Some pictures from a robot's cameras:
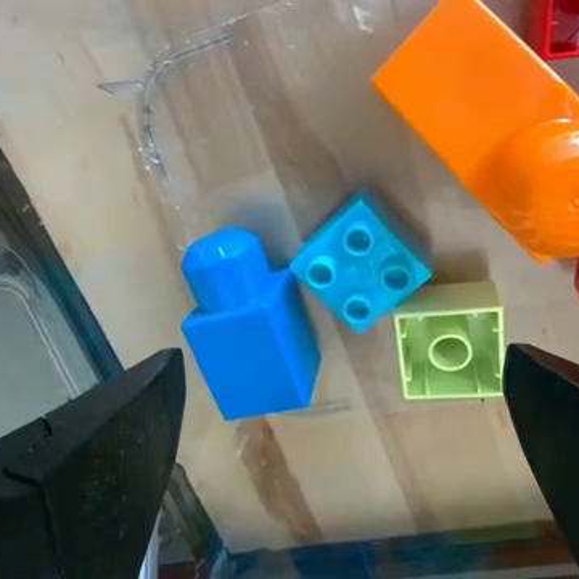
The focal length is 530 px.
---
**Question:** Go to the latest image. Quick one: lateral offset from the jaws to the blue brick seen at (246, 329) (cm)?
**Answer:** 3.0 cm to the left

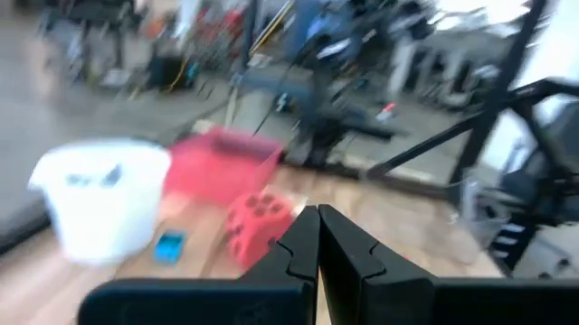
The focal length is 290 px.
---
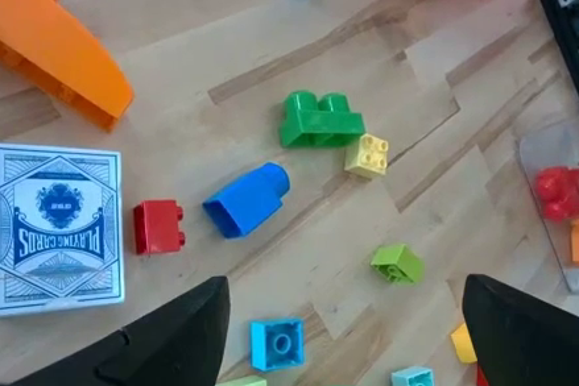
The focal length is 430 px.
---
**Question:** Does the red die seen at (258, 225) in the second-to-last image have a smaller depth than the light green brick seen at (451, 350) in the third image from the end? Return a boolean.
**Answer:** false

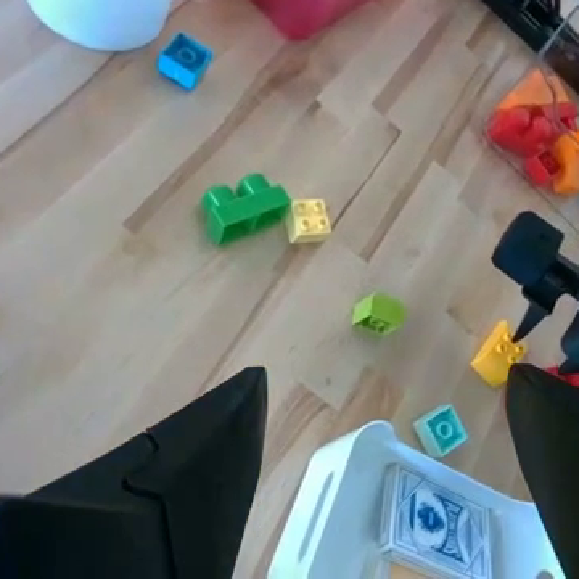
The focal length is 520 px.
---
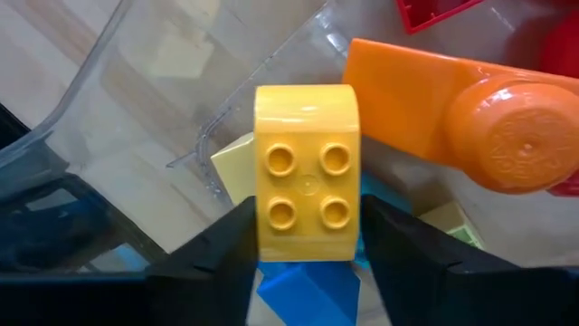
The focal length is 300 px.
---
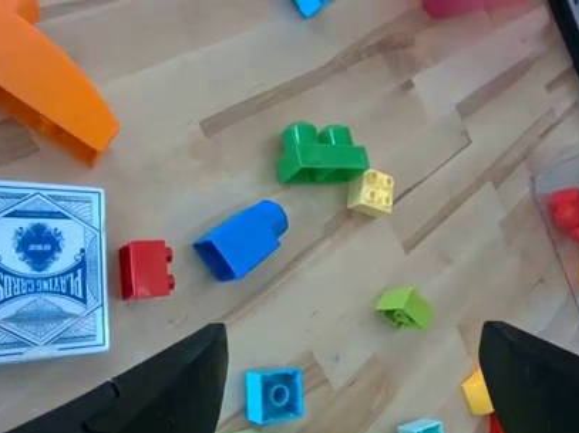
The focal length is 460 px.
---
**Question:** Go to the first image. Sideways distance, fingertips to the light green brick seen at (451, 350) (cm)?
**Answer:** 3.5 cm to the right

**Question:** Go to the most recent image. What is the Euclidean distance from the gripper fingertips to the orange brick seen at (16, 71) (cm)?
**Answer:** 23.0 cm

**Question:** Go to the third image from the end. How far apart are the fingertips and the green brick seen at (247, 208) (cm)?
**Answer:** 31.7 cm

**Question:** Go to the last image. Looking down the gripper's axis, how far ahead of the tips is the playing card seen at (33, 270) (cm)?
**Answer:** 12.1 cm

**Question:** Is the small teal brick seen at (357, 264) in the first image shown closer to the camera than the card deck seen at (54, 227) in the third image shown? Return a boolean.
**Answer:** true

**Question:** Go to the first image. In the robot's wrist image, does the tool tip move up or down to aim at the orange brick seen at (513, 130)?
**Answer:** up

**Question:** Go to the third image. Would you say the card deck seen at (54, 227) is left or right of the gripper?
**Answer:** left

